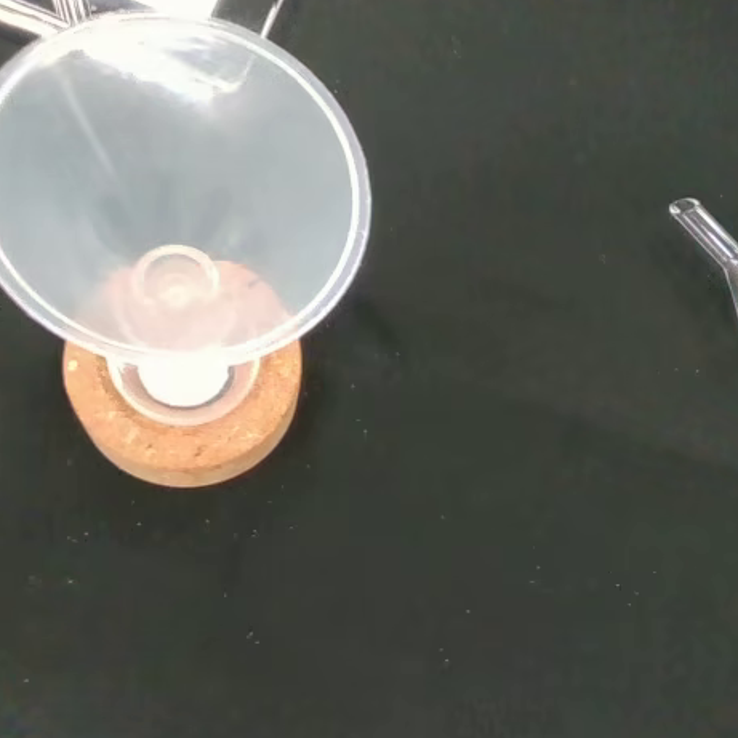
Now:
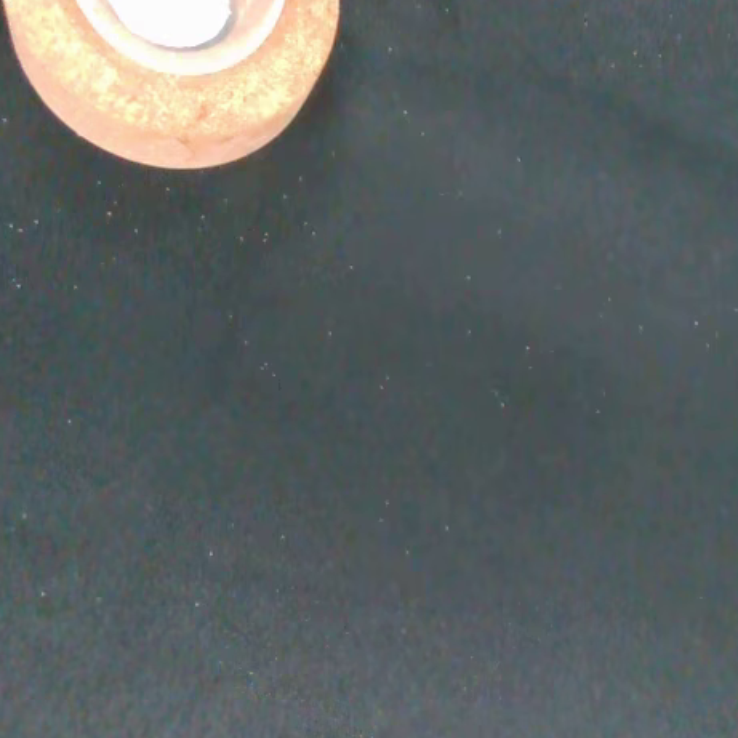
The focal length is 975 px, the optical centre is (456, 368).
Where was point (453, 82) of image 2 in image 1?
[404, 404]
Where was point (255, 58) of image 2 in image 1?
[238, 409]
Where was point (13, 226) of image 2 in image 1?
[70, 538]
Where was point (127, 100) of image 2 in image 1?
[145, 447]
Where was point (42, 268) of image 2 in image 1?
[88, 568]
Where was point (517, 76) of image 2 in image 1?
[455, 395]
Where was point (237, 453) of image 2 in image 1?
[225, 707]
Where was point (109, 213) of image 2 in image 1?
[139, 523]
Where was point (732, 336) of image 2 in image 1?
[653, 594]
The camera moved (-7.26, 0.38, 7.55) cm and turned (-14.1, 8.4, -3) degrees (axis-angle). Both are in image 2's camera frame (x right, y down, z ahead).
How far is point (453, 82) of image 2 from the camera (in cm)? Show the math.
In image 1: (404, 404)
Lens distortion: small
Without the rotation = (404, 404) rotated by (14.1, -8.4, 3) degrees = (260, 152)
Shift in x = 260 - 453 = -193 px
Pixels from centre = 260 - 456 = -196 px
Depth = (focal length · move right - pixels from centre · move ahead) / shift = (975 · (-7.26) - (-196) · 7.55) / (-193) = (-7078.5 - (-1479.8)) / (-193) = -5598.7 / (-193) = 29.0 cm
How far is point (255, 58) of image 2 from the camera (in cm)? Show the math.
In image 1: (238, 409)
Lens distortion: small
Without the rotation = (238, 409) rotated by (14.1, -8.4, 3) degrees = (79, 146)
Shift in x = 79 - 255 = -176 px
Pixels from centre = 79 - 456 = -377 px
Depth = (focal length · move right - pixels from centre · move ahead) / shift = (975 · (-7.26) - (-377) · 7.55) / (-176) = (-7078.5 - (-2846.35)) / (-176) = -4232.15 / (-176) = 24.0 cm
